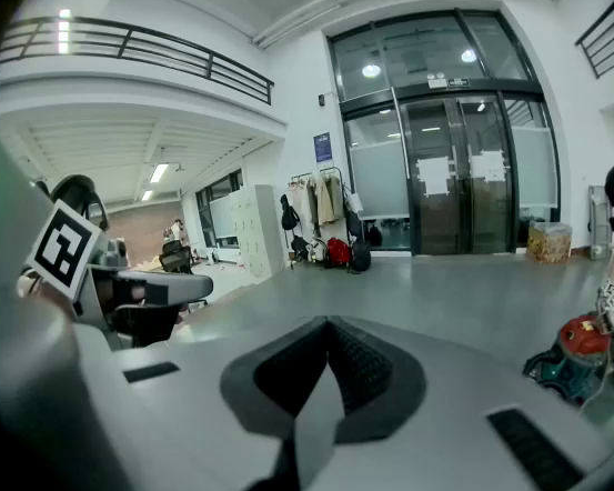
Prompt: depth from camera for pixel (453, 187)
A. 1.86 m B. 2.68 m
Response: A.

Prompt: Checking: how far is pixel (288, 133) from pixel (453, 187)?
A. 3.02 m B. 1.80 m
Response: A.

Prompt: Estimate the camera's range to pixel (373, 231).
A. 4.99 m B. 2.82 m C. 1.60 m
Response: B.

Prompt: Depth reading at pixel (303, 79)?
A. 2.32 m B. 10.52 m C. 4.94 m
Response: A.

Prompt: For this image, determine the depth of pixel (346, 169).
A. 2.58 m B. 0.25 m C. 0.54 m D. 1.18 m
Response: A.

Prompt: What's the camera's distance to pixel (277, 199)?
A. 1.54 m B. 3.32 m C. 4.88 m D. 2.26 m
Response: B.

